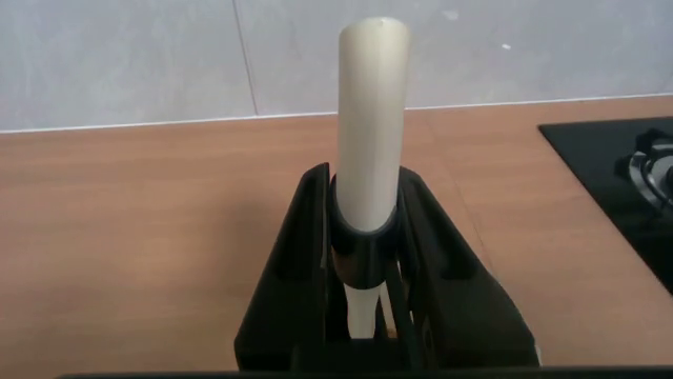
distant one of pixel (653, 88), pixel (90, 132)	pixel (653, 88)
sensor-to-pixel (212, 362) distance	31.8cm
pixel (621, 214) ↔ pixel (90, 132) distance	81.3cm
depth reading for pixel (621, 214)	47.2cm
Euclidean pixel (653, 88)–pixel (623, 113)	9.4cm
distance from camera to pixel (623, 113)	62.5cm
